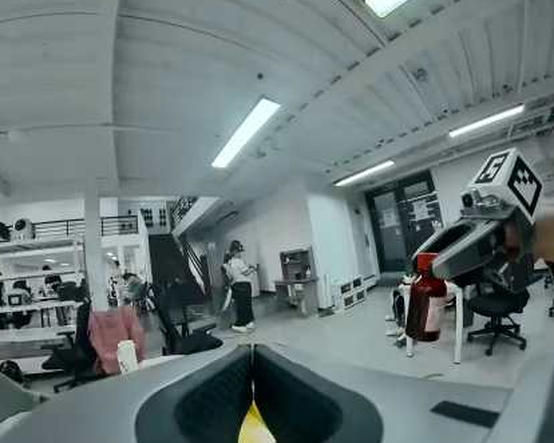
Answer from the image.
Let me know the depth of the bottle @ (424, 300). Round it. Write numbers in words.
Answer: twenty-one centimetres
Compute the norm of the vector from the spot at (250, 190) to the bottle @ (424, 300). Round it. Write numbers in words.
Answer: four hundred twenty centimetres
Report the depth difference of the spot at (321, 328) with respect to the spot at (166, 122). Round it. Write numbers in words.
Answer: ninety-five centimetres
From the camera, how far is the spot at (336, 257)? Round it. Write numbers in words.
Answer: four hundred seventeen centimetres
